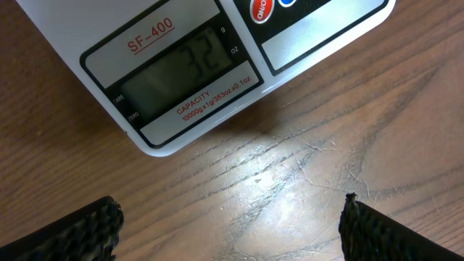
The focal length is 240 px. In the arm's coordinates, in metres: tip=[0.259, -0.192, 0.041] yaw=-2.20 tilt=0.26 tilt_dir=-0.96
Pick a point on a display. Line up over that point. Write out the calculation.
Display: at (179, 73)
Where the gripper would land: (224, 167)
Error right in the picture ≈ -0.022 m
Error up in the picture ≈ 0.056 m
Picture right, in the arm's axes = (cos(yaw), sin(yaw)) = (cos(-2.20), sin(-2.20)) = (-0.589, -0.808)
Picture up, in the arm's axes = (-sin(yaw), cos(yaw)) = (0.808, -0.589)
Move = error right × picture right + error up × picture up = -0.022 × (-0.589, -0.808) + 0.056 × (0.808, -0.589) = (0.058, -0.015) m
Goal = tip + move = (0.259, -0.192) + (0.058, -0.015) = (0.317, -0.207) m
Distance to move = √(0.058² + (-0.015)²) = 0.060 m
Lined up before the move (within 0.02 m)? 0.060 ≥ 0.02, so no
